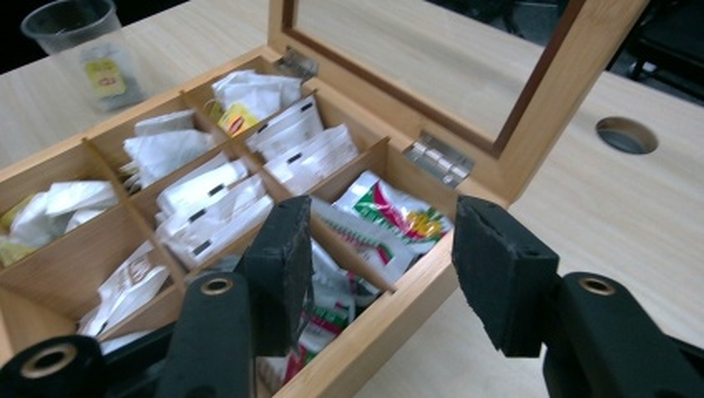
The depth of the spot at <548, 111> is 16.2 centimetres.
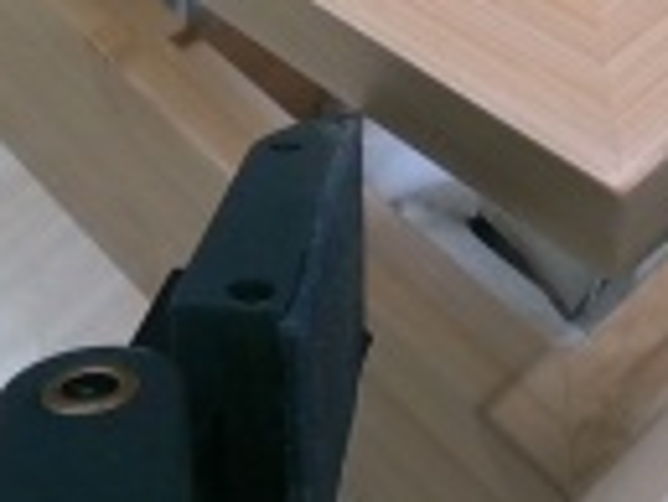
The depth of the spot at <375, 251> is 13.6 centimetres.
